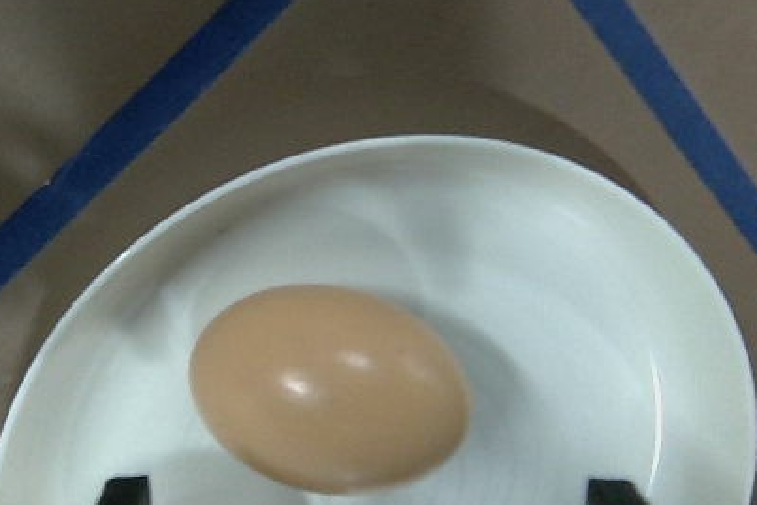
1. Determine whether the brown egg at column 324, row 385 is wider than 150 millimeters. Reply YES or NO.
NO.
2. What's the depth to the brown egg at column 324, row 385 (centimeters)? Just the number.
18.7
